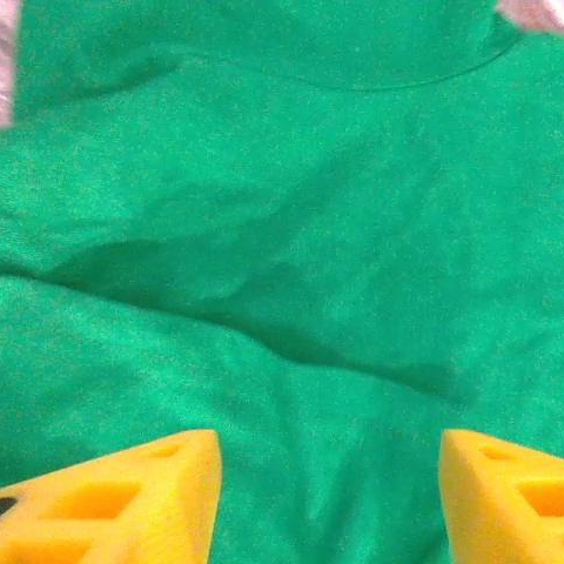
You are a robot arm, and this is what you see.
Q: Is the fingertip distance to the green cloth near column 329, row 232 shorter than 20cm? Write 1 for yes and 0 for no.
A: 1
